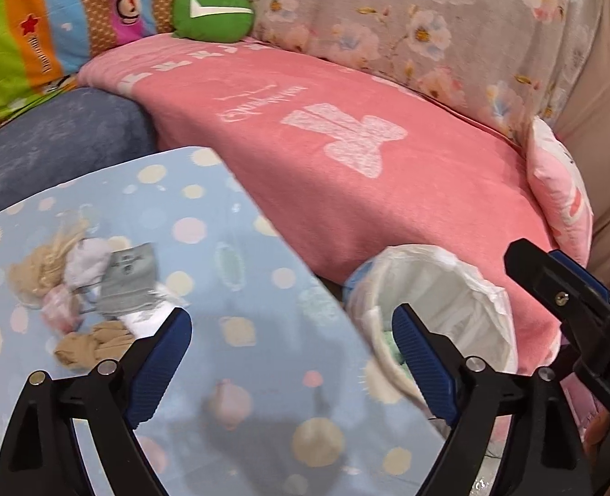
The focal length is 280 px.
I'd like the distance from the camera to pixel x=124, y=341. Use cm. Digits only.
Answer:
22.3
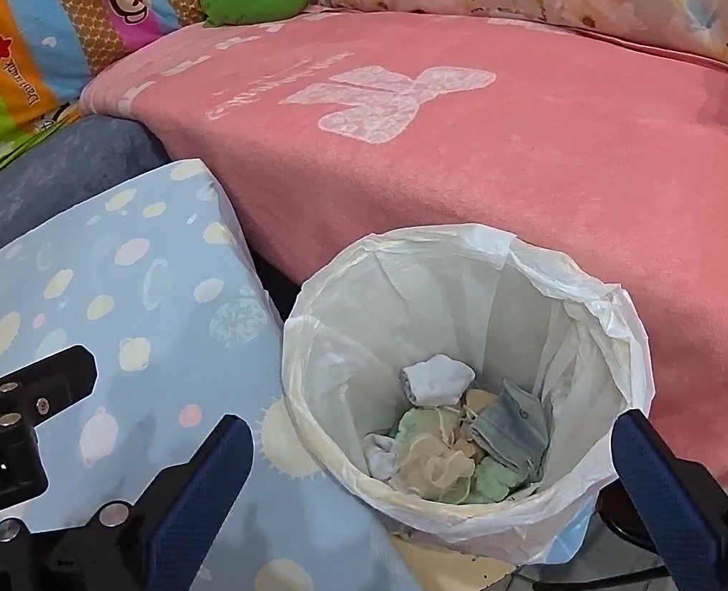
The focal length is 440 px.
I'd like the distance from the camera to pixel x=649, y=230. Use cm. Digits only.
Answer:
31.8
